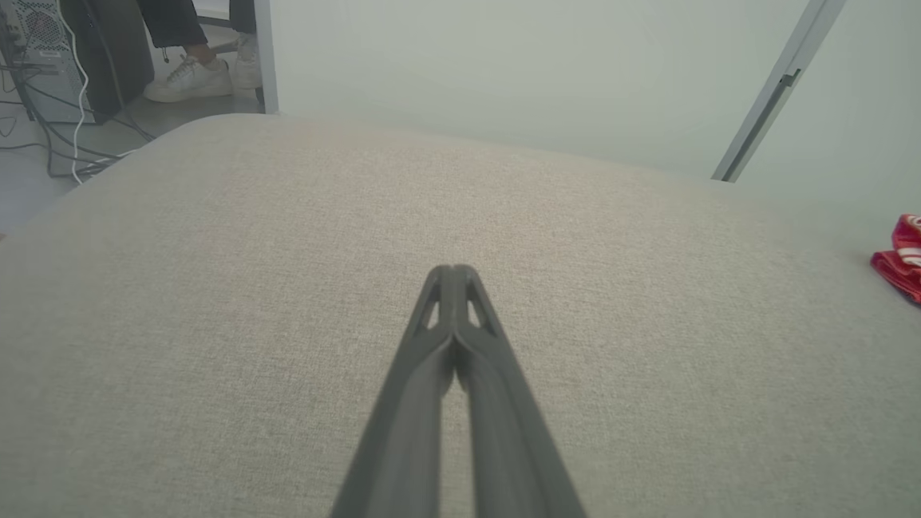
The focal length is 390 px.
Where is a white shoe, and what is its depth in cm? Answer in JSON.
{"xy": [195, 80], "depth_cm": 148.8}
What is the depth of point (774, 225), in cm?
43.5
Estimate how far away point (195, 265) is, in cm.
26.0
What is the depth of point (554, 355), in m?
0.248
